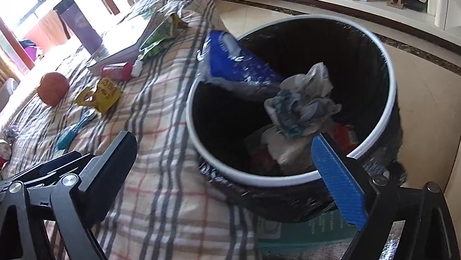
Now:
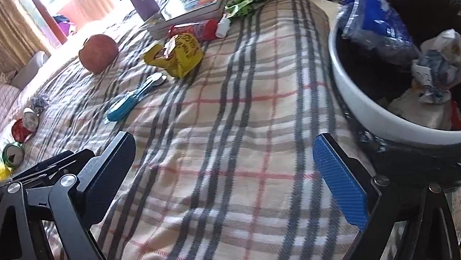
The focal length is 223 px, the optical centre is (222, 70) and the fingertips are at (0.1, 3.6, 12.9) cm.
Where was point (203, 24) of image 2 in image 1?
[123, 65]
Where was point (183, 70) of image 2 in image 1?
[103, 109]
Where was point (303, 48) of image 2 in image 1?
[181, 90]
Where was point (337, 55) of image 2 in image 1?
[191, 102]
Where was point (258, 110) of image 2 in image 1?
[145, 141]
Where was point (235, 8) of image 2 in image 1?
[144, 50]
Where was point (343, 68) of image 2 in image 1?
[194, 112]
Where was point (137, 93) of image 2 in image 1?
[76, 127]
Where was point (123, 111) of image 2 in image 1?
[67, 141]
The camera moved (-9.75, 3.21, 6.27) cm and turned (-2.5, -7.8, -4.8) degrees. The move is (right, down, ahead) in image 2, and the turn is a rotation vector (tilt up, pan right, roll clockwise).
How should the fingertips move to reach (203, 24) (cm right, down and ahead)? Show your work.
Same point in image 1: (123, 65)
Lens distortion: too large to triangulate
Depth by eye ~ 31.9 cm
Right of the camera = (x - centre x) * depth / focal length = (203 - 222) * 31.9 / 223 = -2.7 cm
Down from the camera = (y - centre y) * depth / focal length = (24 - 70) * 31.9 / 223 = -6.6 cm
Offset = (right, down, depth) - fingertips = (-2.7, -6.6, 31.9) - (0.1, 3.6, 12.9) = (-2.8, -10.2, 19.0) cm
If I closed now, would that point be between the fingertips? no
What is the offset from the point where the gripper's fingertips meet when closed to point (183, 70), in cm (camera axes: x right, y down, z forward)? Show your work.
Same point in image 1: (103, 109)
Lens distortion: too large to triangulate
Depth by eye ~ 26.6 cm
Right of the camera = (x - centre x) * depth / focal length = (183 - 222) * 26.6 / 223 = -4.7 cm
Down from the camera = (y - centre y) * depth / focal length = (70 - 70) * 26.6 / 223 = 0.0 cm
Offset = (right, down, depth) - fingertips = (-4.7, 0.0, 26.6) - (0.1, 3.6, 12.9) = (-4.8, -3.6, 13.7) cm
If I closed now, would that point be between the fingertips? no
